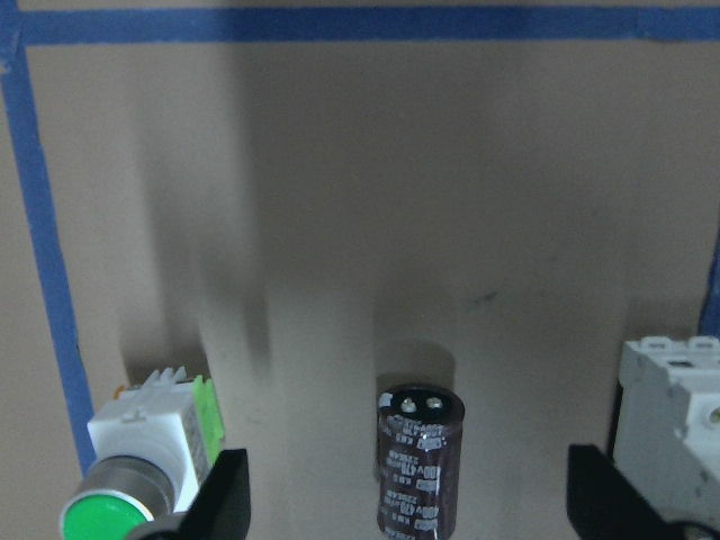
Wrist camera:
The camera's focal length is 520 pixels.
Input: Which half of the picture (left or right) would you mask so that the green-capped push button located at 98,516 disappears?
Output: Left
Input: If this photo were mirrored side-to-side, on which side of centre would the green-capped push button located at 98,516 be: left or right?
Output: Right
